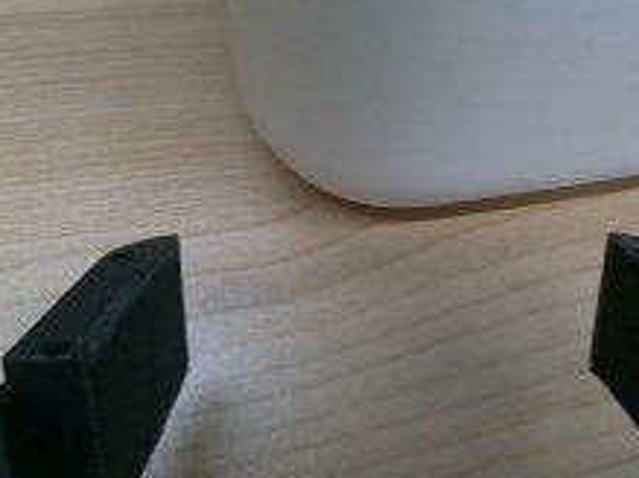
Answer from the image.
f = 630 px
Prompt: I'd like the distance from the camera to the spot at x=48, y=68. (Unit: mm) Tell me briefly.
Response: 157 millimeters, roughly.

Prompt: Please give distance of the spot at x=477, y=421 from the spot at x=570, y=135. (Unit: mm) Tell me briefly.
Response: approx 55 millimeters

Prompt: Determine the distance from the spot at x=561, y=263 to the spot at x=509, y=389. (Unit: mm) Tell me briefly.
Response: 32 millimeters

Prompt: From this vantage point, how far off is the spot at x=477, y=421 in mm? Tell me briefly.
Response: It's about 114 millimeters away.

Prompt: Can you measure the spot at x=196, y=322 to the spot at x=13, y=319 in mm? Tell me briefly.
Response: I get 35 millimeters.

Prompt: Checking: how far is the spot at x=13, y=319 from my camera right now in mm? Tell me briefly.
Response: I'd estimate 121 millimeters.

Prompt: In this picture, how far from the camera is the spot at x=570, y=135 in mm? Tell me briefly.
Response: Depth: 114 millimeters.

